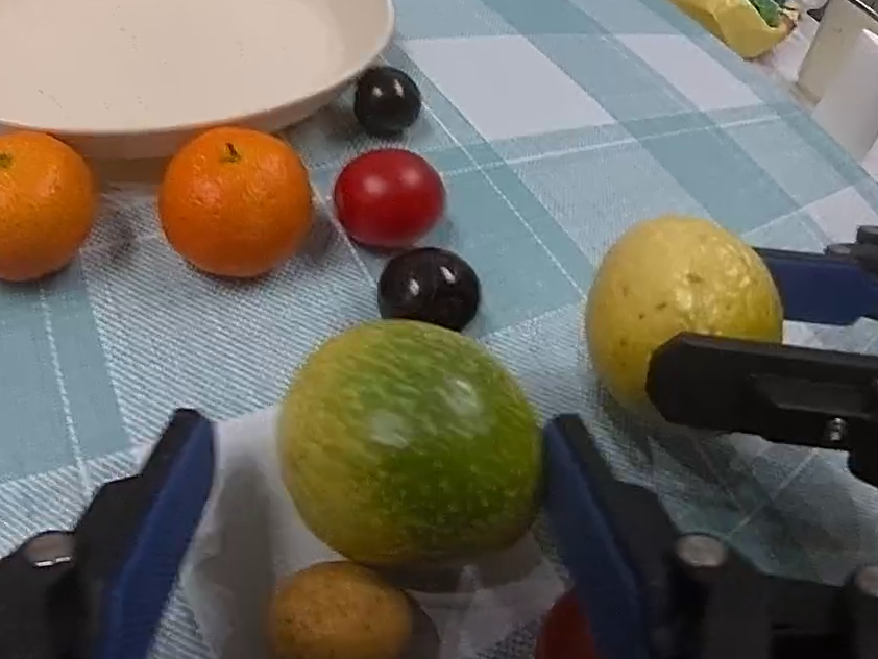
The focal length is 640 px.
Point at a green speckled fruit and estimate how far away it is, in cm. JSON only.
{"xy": [407, 441], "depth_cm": 9.9}
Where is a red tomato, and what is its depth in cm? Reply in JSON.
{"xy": [390, 197], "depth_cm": 17.3}
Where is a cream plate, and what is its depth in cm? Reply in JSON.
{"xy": [123, 32], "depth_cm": 24.2}
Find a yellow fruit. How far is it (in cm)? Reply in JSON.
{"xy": [667, 276], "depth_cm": 12.4}
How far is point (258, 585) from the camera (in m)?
0.119
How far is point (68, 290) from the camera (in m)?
0.159
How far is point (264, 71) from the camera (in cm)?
24.1
